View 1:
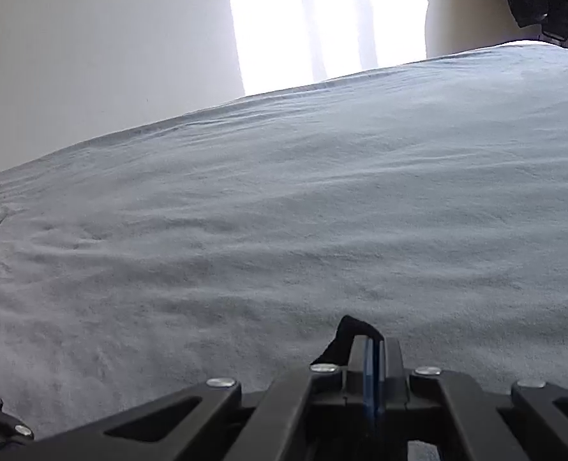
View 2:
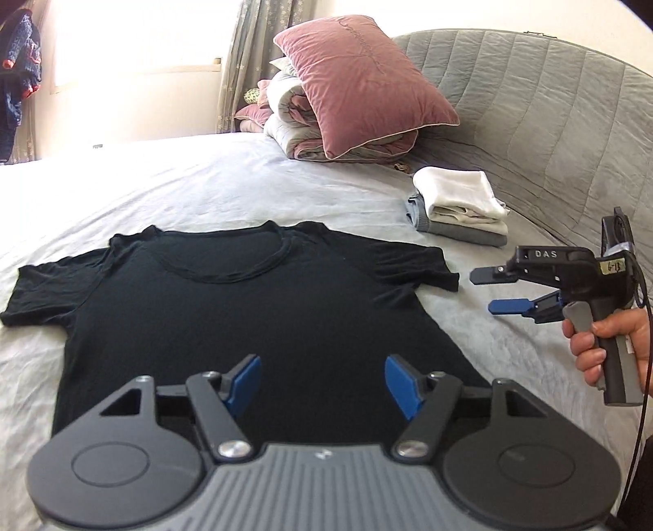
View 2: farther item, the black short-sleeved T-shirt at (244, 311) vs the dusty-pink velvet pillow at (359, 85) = the dusty-pink velvet pillow
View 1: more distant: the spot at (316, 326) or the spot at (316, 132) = the spot at (316, 132)
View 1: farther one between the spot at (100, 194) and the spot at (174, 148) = the spot at (174, 148)
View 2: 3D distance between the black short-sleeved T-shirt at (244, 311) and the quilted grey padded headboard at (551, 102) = 0.981 m
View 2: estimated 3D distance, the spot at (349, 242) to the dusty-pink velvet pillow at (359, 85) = 0.560 m
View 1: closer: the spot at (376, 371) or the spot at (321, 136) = the spot at (376, 371)
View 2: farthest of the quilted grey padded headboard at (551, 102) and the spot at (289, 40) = the spot at (289, 40)
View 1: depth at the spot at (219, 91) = 1.603 m
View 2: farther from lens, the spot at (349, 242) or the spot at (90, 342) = the spot at (349, 242)
